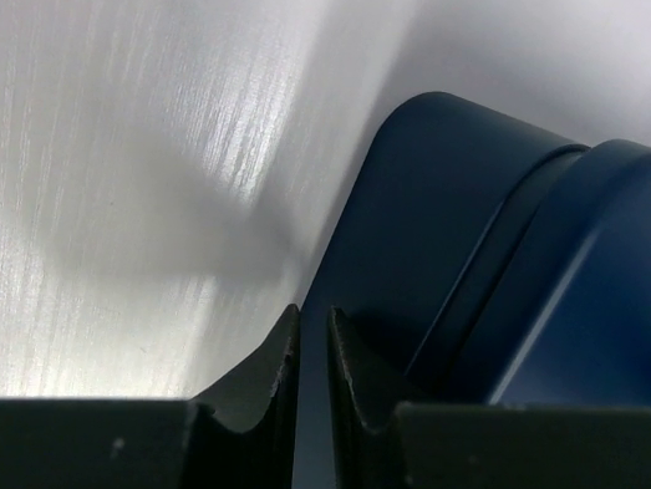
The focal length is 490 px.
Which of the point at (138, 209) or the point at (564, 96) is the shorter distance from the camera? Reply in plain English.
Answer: I'd say the point at (138, 209).
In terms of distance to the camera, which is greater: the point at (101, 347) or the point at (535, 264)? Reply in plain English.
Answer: Farther: the point at (101, 347)
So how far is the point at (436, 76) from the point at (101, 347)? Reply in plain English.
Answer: 12.9 cm or so.
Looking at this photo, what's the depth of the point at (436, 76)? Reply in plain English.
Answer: 15.2 cm from the camera.
